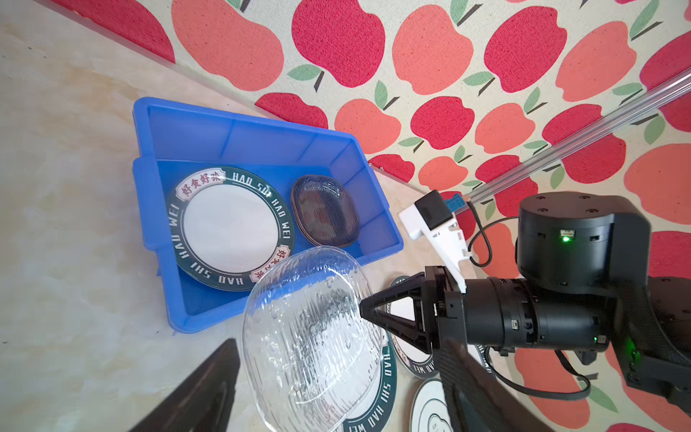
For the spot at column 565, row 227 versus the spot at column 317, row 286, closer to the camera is the spot at column 565, row 227.
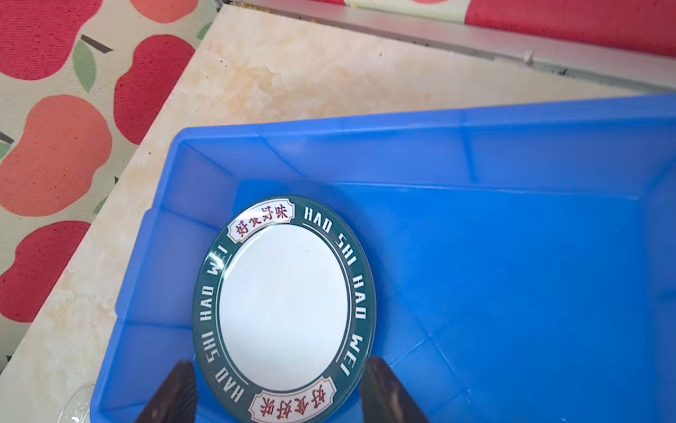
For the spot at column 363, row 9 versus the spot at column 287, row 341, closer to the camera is the spot at column 287, row 341.
